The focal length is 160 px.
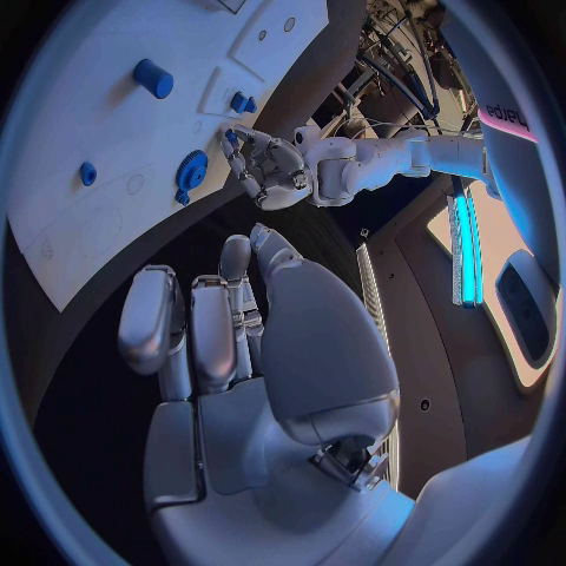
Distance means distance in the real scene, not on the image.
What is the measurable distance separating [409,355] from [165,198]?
190.3cm

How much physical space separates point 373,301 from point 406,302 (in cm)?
46.3

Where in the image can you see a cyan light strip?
(465,252)

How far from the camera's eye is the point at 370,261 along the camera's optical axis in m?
2.25

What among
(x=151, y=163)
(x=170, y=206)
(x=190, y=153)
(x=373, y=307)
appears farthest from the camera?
(x=373, y=307)

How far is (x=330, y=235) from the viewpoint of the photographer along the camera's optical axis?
6.749 feet

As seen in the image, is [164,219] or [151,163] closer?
[151,163]

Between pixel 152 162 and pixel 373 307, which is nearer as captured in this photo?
pixel 152 162

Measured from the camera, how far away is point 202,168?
0.21 m

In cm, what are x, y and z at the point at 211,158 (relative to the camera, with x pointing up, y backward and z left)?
(18.2, -24.3, 12.3)

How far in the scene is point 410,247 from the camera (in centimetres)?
175.0

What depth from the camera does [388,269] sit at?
75.30 inches

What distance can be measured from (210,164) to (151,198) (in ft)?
0.42

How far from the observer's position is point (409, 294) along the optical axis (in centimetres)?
148.6

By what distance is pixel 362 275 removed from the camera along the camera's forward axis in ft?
7.45

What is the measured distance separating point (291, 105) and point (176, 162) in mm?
355

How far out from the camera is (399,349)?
4.293 feet

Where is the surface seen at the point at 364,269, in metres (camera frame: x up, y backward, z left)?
(0.158, -2.285, -1.363)
